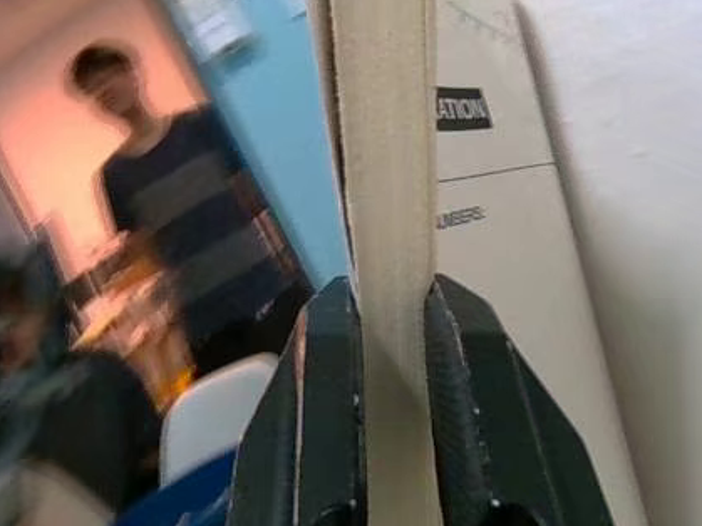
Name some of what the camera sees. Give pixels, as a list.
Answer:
- white chair (216, 401)
- person (156, 208)

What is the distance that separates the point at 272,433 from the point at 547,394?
0.104 ft

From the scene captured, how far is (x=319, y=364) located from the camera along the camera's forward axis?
0.081 m

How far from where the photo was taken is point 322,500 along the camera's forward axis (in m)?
0.067

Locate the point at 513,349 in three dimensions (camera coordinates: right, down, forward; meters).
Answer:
(0.020, 0.010, 0.084)

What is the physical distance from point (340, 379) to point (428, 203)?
0.099 ft

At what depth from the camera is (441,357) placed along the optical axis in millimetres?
87

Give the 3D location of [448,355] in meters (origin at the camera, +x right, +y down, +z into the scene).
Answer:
(0.012, 0.011, 0.085)

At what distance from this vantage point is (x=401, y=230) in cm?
9.5

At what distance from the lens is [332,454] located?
2.78 inches

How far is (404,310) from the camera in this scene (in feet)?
0.315

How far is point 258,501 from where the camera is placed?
0.227ft

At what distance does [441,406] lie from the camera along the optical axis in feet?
0.276

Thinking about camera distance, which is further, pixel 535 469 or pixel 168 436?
pixel 168 436

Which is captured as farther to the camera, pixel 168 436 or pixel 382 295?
pixel 168 436

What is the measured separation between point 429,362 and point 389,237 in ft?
0.058
